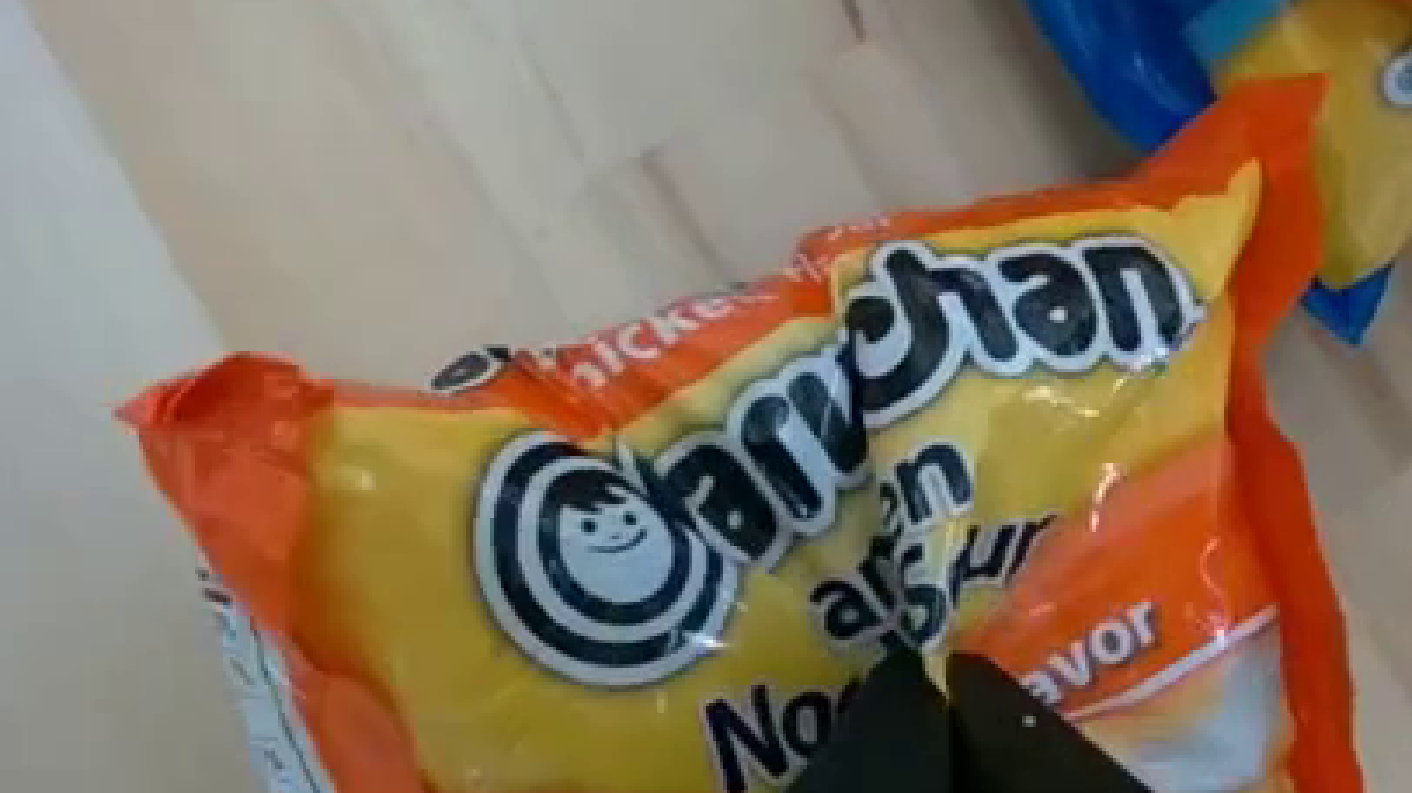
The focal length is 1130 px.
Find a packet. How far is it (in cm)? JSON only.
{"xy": [579, 561], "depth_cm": 9.6}
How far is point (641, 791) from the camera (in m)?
0.098
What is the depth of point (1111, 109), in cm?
13.6
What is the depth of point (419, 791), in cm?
9.4
